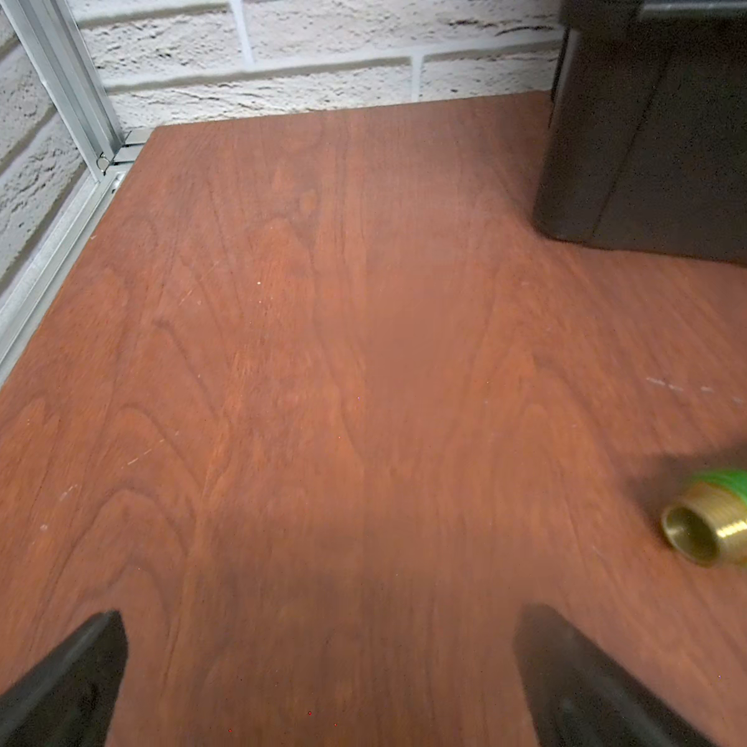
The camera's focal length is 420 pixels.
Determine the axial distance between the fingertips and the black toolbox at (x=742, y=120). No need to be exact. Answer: About 5 inches
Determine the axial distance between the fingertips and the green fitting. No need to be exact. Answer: About 1 inch
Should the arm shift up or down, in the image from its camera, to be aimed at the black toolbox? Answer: Up
